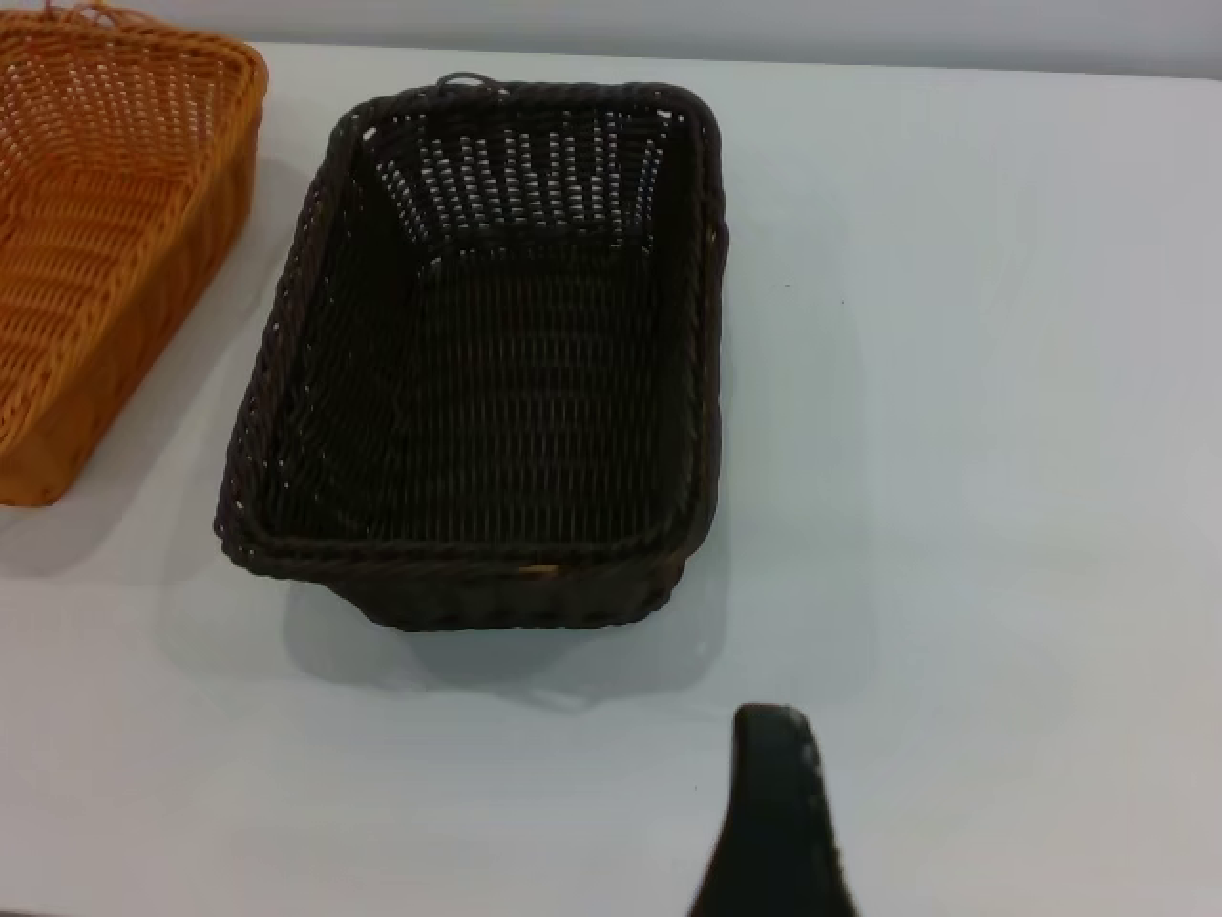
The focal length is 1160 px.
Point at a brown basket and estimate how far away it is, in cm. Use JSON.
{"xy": [478, 434], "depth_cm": 57.2}
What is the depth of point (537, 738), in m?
0.494
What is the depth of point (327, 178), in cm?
54.9
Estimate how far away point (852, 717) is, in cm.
49.4
